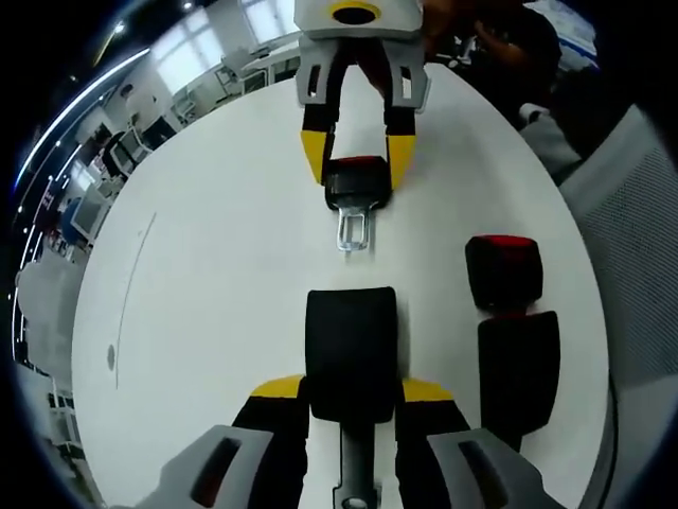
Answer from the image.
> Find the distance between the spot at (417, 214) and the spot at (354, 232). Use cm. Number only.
5.2
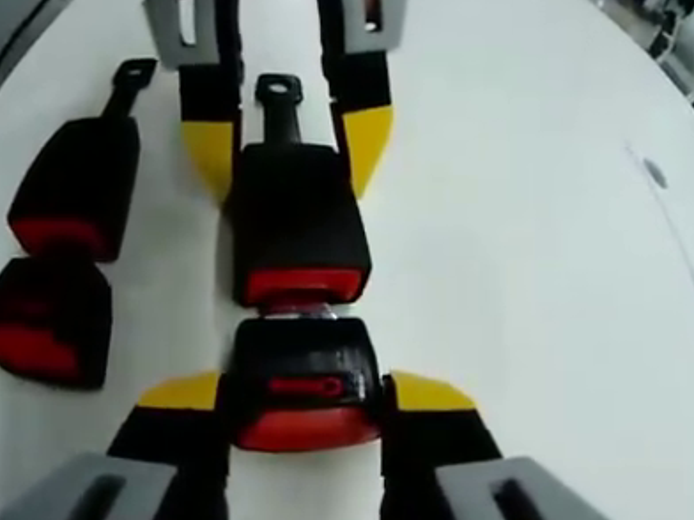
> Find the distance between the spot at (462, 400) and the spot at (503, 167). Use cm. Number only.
17.8
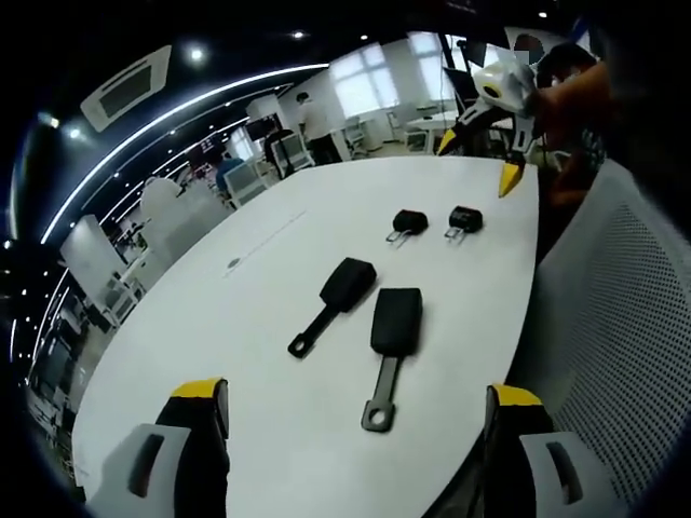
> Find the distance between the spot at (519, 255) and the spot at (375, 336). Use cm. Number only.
22.7
